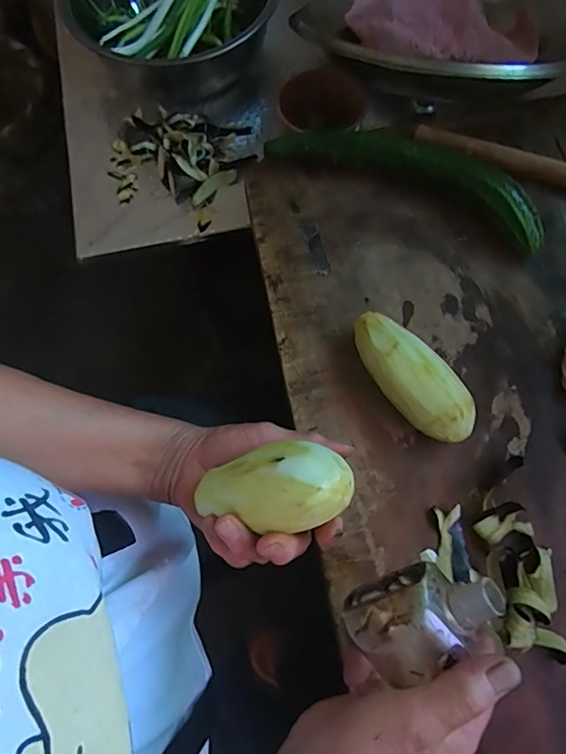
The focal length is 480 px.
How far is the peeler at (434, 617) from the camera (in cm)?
25.9
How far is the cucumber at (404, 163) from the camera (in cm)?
45.8
